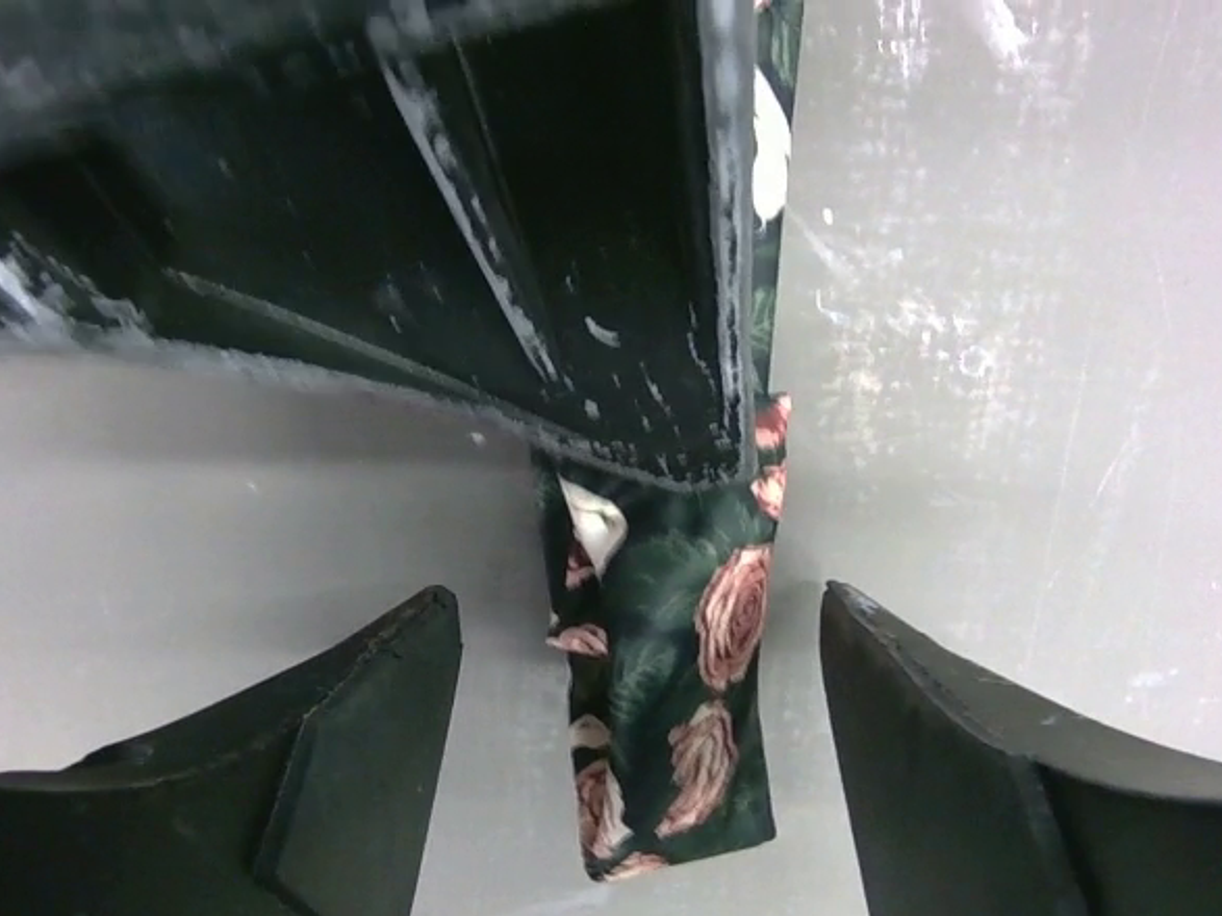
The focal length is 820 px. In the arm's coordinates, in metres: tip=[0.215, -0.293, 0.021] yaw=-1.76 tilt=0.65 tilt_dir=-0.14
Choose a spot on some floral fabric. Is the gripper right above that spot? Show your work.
Floral fabric: pixel (654, 571)
Where the gripper would land: (636, 605)
Gap right in the image ≈ 0.004 m
Gap up in the image ≈ 0.016 m
Image right, in the arm's axes = (cos(yaw), sin(yaw)) = (cos(-1.76), sin(-1.76)) = (-0.188, -0.982)
Image up, in the arm's axes = (-sin(yaw), cos(yaw)) = (0.982, -0.188)
Move = gap right × image right + gap up × image up = 0.004 × (-0.188, -0.982) + 0.016 × (0.982, -0.188) = (0.015, -0.007) m
Target = tip + move = (0.215, -0.293) + (0.015, -0.007) = (0.230, -0.300) m
Length of the move = √(0.015² + (-0.007)²) = 0.017 m
Lined up (within 0.02 m)? 0.017 < 0.02, so yes
